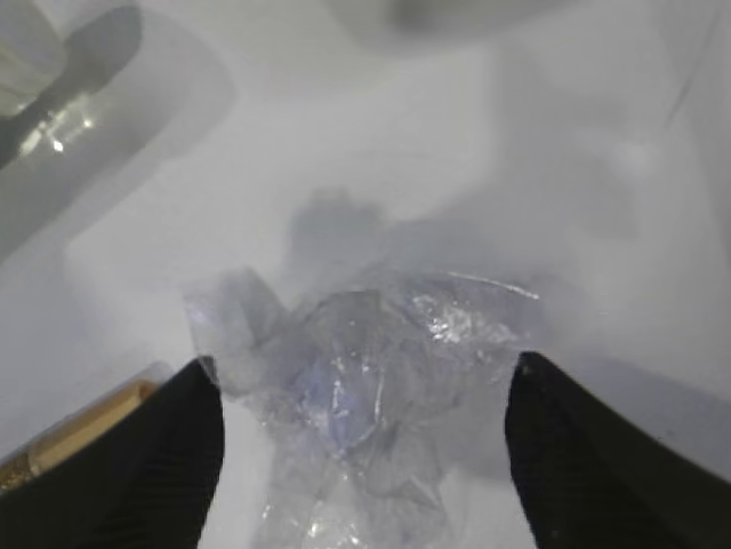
Left or right of the gripper: the gold glue stick @ <69, 440>?
=> Left
Tell me the horizontal and vertical moves to align the end effector with the crumpled plastic sheet @ <367, 378>. Measure in m.
=> Right: 0.001 m; down: 0.005 m
tcp to the gold glue stick @ <69, 440> along the approach axis, how far
Measure in m.
=> 0.011 m
